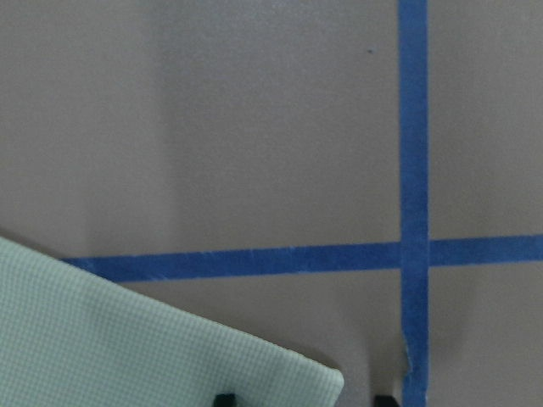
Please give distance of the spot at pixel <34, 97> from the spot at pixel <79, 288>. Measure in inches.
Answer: About 2.8 inches.
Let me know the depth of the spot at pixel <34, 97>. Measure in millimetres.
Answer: Roughly 139 millimetres from the viewpoint.
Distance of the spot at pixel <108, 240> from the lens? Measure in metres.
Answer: Its depth is about 0.144 metres.
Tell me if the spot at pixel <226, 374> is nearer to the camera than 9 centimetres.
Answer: no
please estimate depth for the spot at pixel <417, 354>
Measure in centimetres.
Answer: Approximately 14.8 centimetres.
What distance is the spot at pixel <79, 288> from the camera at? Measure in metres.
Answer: Somewhere near 0.141 metres.
